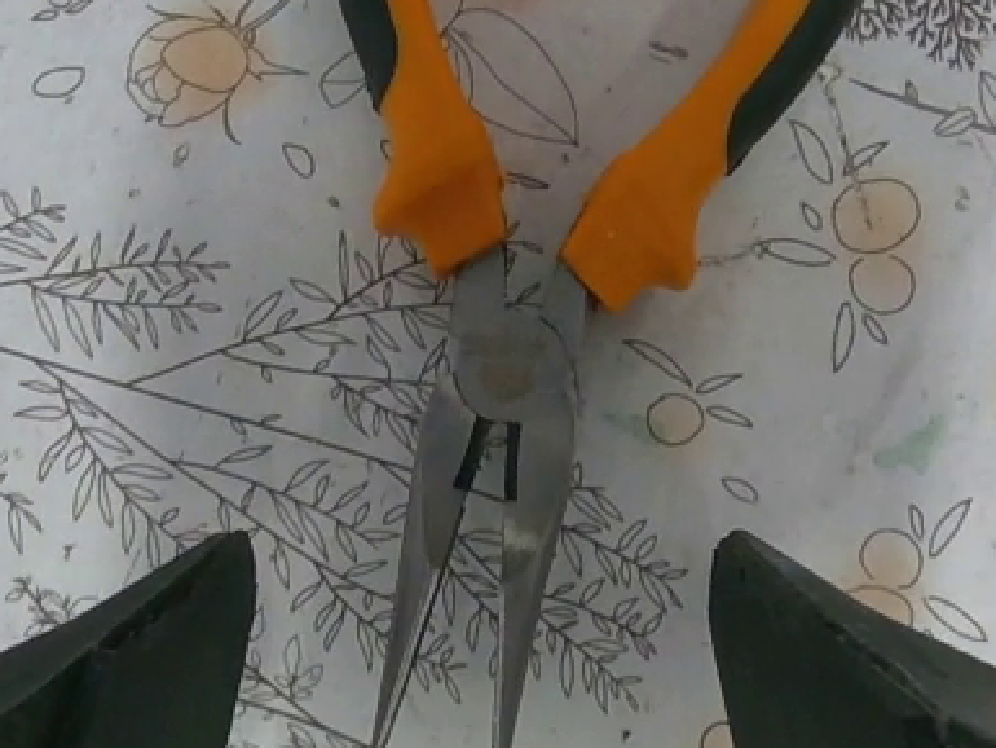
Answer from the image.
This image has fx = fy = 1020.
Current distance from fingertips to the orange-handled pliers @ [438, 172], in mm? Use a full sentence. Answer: The gap from the gripper tips to the orange-handled pliers @ [438, 172] is around 55 mm.
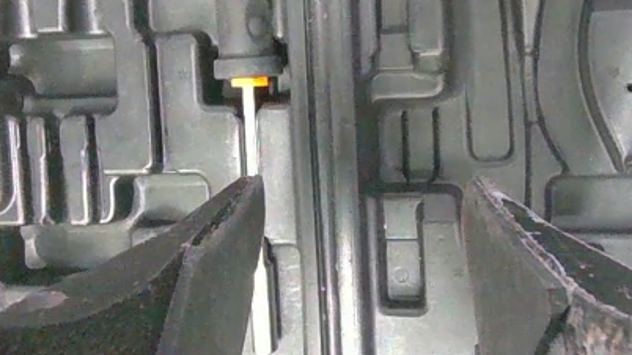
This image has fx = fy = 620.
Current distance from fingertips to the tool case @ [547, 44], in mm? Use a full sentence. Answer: The gap from the gripper tips to the tool case @ [547, 44] is around 100 mm.
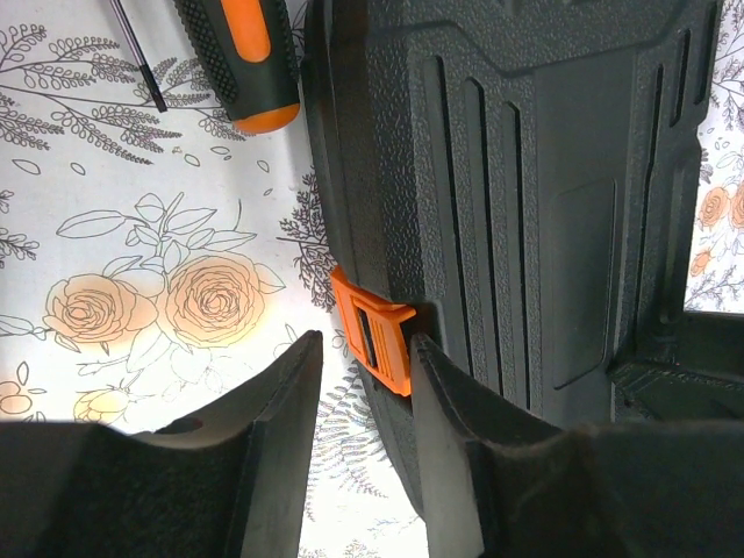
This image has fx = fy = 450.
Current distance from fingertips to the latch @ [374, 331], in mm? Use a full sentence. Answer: The gap from the gripper tips to the latch @ [374, 331] is around 8 mm.
